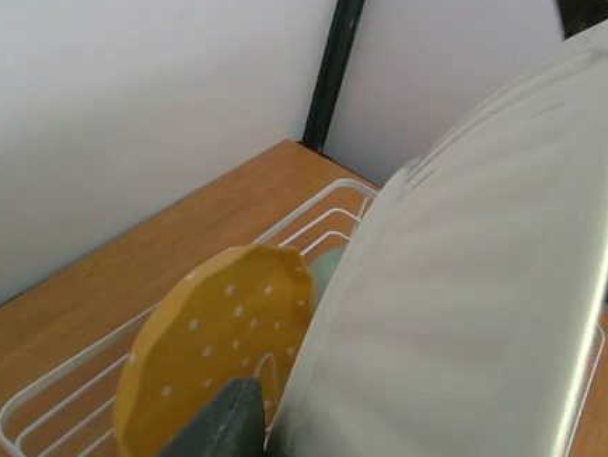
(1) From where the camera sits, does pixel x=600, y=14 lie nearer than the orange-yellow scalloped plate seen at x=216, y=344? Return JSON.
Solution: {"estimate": true}
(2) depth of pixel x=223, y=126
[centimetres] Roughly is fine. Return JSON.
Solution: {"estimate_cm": 70}
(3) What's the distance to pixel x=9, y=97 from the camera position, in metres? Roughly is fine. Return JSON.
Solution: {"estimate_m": 0.43}
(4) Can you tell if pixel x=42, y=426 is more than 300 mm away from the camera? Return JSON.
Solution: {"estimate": true}
